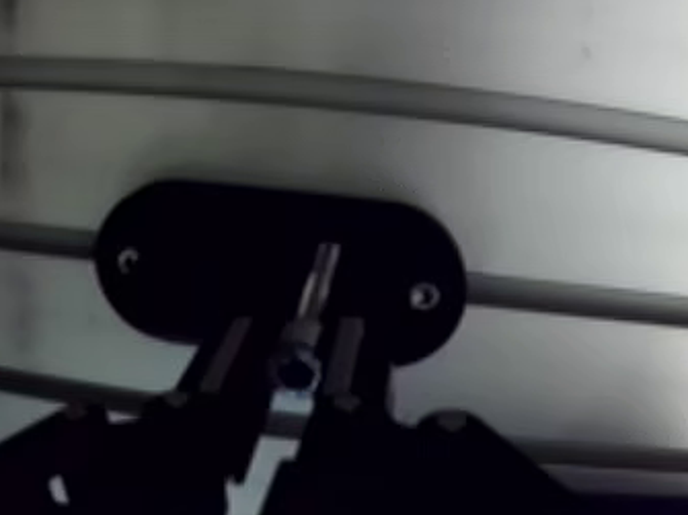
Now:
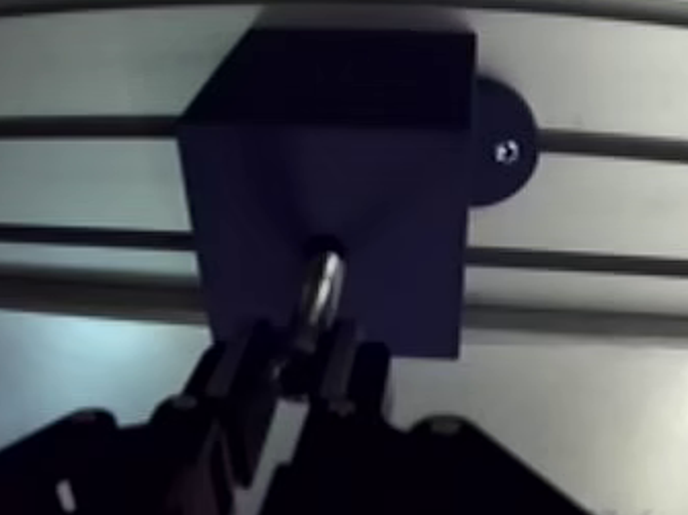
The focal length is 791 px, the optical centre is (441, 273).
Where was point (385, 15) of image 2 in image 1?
[649, 482]
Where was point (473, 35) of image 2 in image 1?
out of view
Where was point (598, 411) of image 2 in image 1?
out of view
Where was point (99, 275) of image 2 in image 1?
out of view
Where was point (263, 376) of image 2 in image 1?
on the gripper
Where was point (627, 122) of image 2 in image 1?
out of view
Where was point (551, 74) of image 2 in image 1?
out of view
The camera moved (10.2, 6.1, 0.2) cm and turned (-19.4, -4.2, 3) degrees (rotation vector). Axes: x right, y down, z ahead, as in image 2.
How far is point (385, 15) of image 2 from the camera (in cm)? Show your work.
In image 1: (649, 482)
Lens distortion: too large to triangulate
Estimated depth ≈ 23.7 cm
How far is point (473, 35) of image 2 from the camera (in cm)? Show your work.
In image 1: out of view, so can't triangulate
Estimated depth ≈ 23.7 cm
